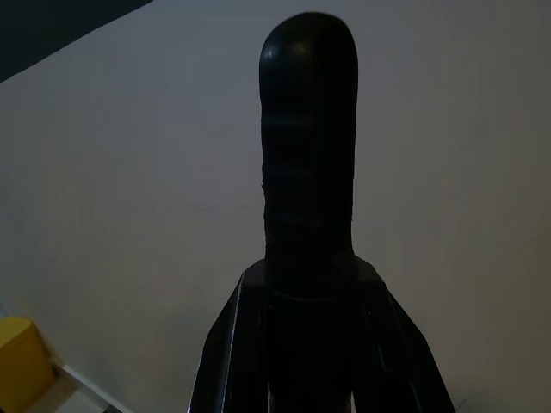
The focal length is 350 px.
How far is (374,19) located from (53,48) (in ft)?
1.305

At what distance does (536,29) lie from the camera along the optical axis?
0.163 m

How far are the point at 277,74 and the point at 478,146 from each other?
0.176 m

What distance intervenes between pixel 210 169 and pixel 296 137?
0.930 feet

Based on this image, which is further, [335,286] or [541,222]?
[541,222]

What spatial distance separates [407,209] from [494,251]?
0.058 metres

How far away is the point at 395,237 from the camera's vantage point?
255 millimetres

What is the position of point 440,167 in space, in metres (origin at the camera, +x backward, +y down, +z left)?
(-0.216, -0.023, -0.103)

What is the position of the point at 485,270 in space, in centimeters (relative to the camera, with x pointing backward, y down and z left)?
(-22.7, 4.4, -13.8)

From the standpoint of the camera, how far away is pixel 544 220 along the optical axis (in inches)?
7.72

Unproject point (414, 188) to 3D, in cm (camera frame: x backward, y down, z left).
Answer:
(-23.2, -1.0, -9.3)

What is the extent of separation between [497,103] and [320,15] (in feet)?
0.529

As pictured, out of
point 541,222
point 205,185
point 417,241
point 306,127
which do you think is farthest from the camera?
point 205,185

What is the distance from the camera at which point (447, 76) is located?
0.193 meters

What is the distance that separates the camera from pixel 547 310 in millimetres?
215

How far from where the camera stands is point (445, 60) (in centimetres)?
19.0

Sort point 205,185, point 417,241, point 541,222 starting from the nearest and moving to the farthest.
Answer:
point 541,222 → point 417,241 → point 205,185

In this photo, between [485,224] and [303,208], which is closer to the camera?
[303,208]

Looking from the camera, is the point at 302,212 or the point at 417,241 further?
the point at 417,241

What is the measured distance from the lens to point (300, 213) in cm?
7.1

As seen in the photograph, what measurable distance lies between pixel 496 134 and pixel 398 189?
6.7 cm

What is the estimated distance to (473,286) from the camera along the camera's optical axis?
0.237m

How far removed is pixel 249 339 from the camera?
0.068 metres
